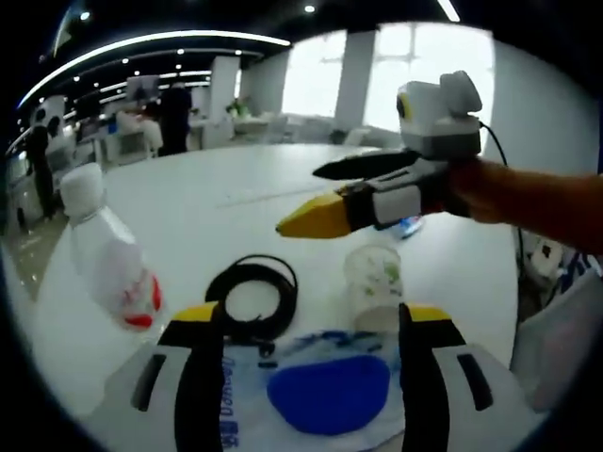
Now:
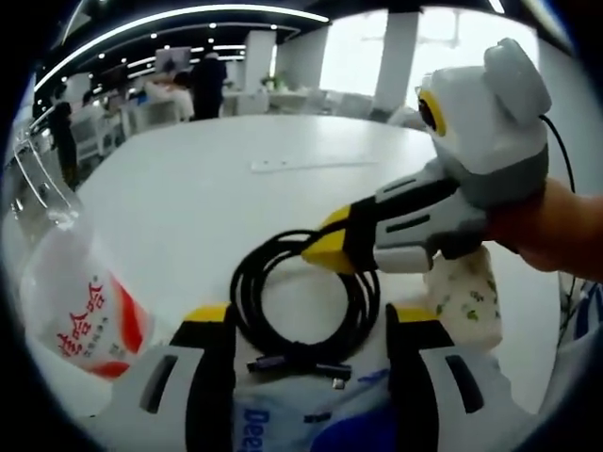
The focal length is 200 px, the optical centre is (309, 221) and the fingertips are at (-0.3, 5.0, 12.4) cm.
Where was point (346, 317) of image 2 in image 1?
[277, 309]
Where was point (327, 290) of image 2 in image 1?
[273, 293]
